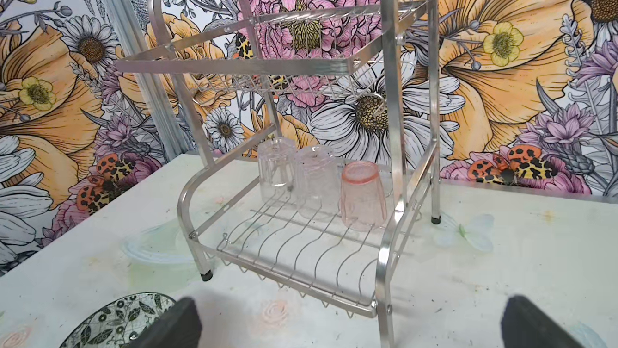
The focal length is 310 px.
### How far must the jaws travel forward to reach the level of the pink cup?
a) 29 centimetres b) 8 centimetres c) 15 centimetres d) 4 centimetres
a

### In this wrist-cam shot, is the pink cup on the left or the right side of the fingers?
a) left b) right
b

